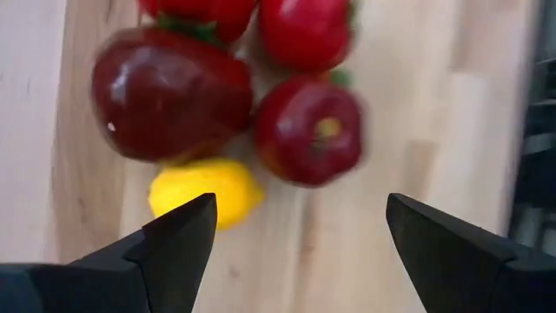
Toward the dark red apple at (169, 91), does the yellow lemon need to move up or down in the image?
Up
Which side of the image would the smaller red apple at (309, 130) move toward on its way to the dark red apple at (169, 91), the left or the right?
Left
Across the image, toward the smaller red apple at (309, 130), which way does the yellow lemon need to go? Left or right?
Right
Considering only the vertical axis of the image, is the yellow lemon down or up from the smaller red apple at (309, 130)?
Down
